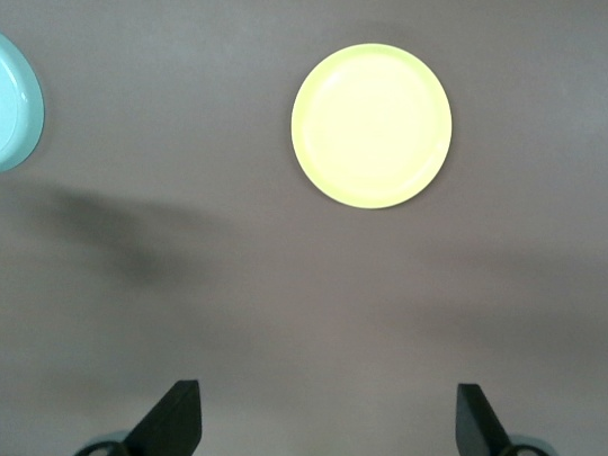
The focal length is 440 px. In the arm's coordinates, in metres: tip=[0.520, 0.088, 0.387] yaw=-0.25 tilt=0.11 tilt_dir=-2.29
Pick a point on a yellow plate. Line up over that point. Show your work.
Yellow plate: pixel (373, 124)
Going straight down, the gripper lands at: (366, 216)
Offset right in the picture ≈ 0.010 m
Offset up in the picture ≈ 0.111 m
Picture right, in the arm's axes = (cos(yaw), sin(yaw)) = (cos(-0.25), sin(-0.25)) = (0.969, -0.247)
Picture up, in the arm's axes = (-sin(yaw), cos(yaw)) = (0.247, 0.969)
Move = offset right × picture right + offset up × picture up = 0.010 × (0.969, -0.247) + 0.111 × (0.247, 0.969) = (0.037, 0.105) m
New position = tip + move = (0.520, 0.088) + (0.037, 0.105) = (0.557, 0.193) m
Distance to move = √(0.037² + 0.105²) = 0.111 m
Lined up already (within 0.02 m)? 0.111 ≥ 0.02, so no
